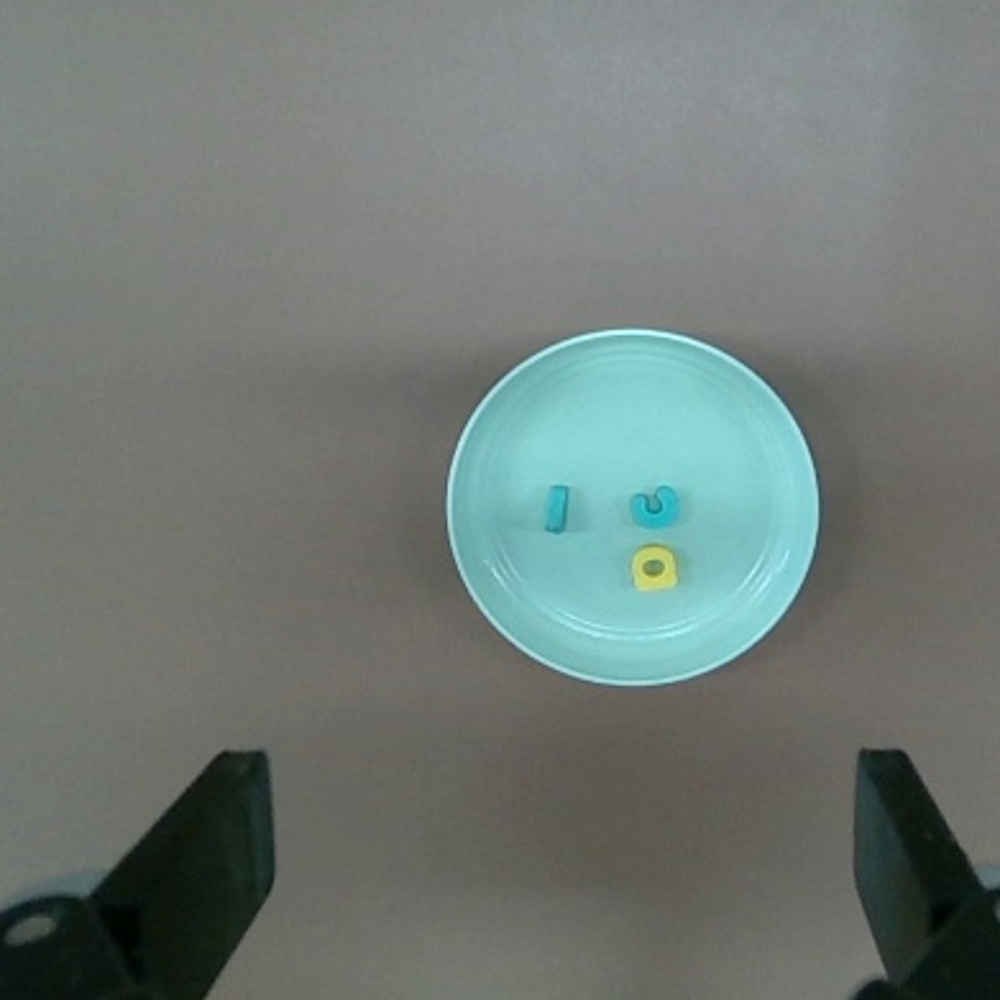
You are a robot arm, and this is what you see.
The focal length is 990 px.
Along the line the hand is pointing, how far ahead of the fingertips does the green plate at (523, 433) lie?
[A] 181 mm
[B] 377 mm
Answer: [B] 377 mm
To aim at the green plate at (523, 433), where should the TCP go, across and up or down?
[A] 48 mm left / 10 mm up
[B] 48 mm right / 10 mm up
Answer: [A] 48 mm left / 10 mm up
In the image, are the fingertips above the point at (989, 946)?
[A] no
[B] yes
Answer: [B] yes
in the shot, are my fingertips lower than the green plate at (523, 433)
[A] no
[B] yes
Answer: [B] yes
